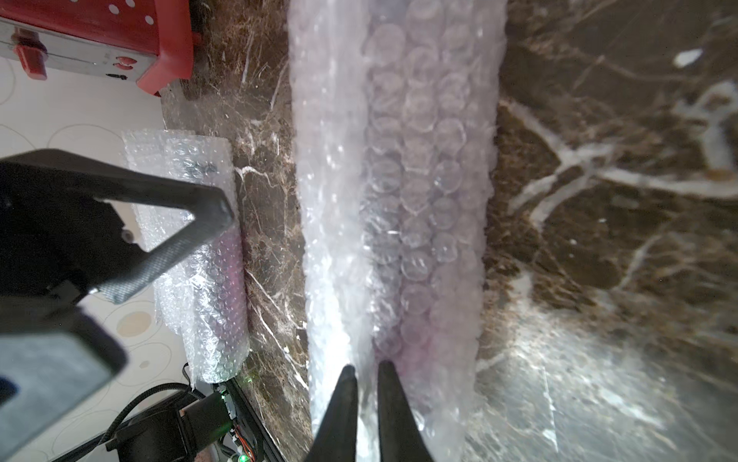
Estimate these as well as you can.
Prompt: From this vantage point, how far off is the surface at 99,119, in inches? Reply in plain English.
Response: From the lens, the surface at 99,119 is about 17.4in away.

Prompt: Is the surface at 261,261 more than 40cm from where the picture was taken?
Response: no

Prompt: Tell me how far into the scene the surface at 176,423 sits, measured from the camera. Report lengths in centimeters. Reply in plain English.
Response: Measured from the camera, the surface at 176,423 is 38.3cm away.

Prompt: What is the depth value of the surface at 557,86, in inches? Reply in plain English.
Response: From where the picture was taken, the surface at 557,86 is about 3.4in away.

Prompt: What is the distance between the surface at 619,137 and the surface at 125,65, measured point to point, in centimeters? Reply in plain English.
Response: The distance from the surface at 619,137 to the surface at 125,65 is 42.1cm.

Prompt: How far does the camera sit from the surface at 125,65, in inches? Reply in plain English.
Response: From the viewpoint of this photo, the surface at 125,65 is 11.1in away.

